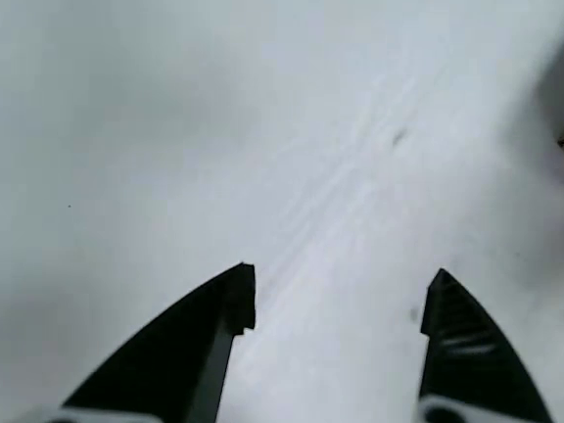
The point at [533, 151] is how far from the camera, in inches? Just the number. 11.0
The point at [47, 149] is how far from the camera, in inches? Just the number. 10.5
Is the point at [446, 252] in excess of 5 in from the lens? Yep
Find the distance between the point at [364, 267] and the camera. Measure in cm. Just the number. 26.1
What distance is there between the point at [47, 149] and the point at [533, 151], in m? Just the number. 0.298
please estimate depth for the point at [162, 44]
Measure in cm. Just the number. 28.0
